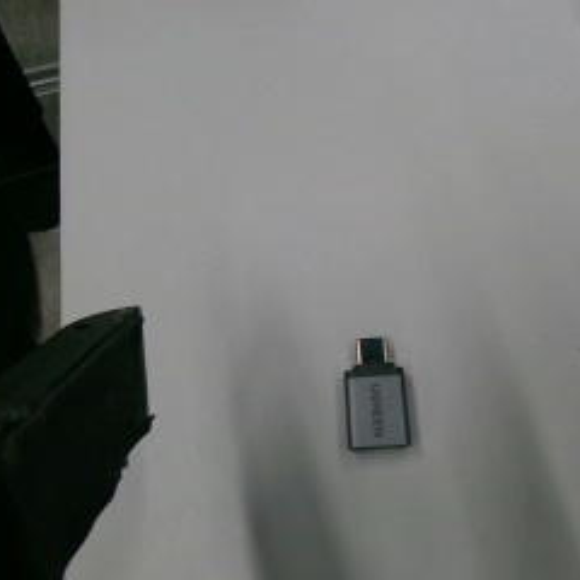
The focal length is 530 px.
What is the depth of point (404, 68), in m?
0.168
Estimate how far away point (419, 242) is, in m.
0.144
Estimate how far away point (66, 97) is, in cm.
17.7
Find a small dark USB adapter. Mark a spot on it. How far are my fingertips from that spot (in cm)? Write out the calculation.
Where the fingertips would meet: at (367, 320), depth ≈ 11.2 cm
Small dark USB adapter: at (373, 380), depth ≈ 12.3 cm
Forward = object depth - fingertip depth = 12.3 - 11.2 = 1.1 cm
Right of the fingertips ≈ 0.2 cm
Down from the fingertips ≈ 1.5 cm
Straight-line distance = sqrt(forward^2 + right^2 + down^2) = sqrt(1.1^2 + 0.2^2 + 1.5^2) = 1.9 cm
